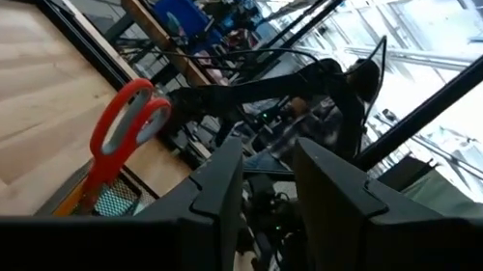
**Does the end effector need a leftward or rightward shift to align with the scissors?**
left

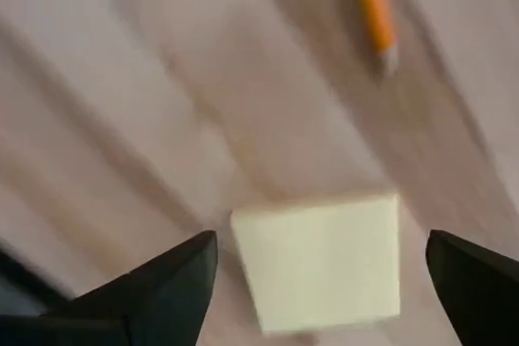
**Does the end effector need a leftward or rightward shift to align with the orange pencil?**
right

